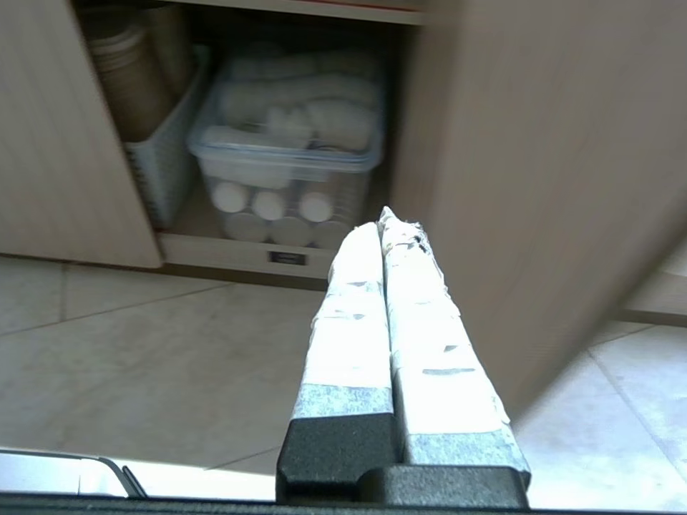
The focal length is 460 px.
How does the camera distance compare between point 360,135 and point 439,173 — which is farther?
point 360,135

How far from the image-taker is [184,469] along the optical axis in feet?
2.23

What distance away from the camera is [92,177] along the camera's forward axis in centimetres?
69.7

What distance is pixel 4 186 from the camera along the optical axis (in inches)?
28.52

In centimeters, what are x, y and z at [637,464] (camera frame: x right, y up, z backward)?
(46.7, -32.9, -72.1)

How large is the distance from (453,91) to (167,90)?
0.59 meters

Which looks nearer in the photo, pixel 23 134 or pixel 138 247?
pixel 23 134

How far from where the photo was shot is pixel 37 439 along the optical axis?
0.69 metres

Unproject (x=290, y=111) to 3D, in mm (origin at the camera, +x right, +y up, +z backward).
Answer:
(-90, 248, -785)

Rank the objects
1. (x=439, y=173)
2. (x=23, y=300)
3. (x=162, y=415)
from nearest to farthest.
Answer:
(x=439, y=173), (x=162, y=415), (x=23, y=300)

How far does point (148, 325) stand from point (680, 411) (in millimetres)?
953

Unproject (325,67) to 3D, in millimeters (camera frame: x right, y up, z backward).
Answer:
(-36, 371, -899)

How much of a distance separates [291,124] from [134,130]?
26.1 cm

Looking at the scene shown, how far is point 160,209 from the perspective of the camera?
852 mm

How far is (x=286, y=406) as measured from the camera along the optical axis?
75.2cm

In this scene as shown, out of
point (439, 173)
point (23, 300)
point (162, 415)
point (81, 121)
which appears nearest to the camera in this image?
point (439, 173)

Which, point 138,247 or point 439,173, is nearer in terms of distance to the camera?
point 439,173

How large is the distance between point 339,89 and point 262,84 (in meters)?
0.14

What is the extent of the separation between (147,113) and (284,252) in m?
0.33

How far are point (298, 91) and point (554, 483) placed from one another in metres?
0.78

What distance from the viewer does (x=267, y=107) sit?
0.80 meters

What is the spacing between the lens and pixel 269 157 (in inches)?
27.33

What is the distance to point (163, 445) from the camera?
69.9cm
